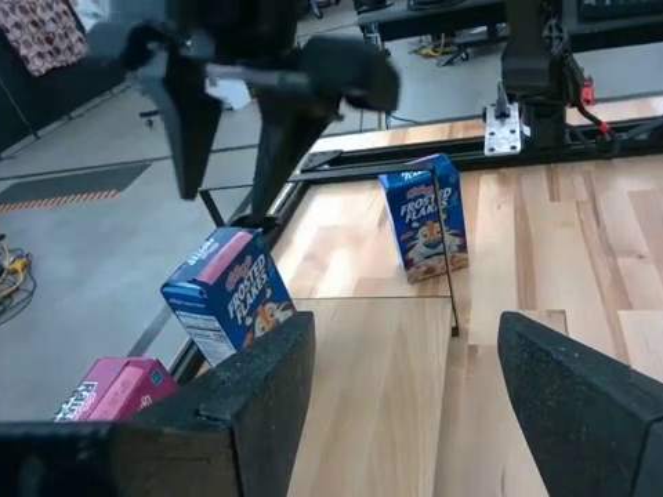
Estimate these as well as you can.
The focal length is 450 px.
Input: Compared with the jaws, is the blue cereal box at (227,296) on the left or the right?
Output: left
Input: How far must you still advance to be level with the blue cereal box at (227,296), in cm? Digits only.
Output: 18.5
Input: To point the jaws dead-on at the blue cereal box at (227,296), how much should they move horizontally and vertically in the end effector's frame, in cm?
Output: 10.8 to the left; 7.9 down
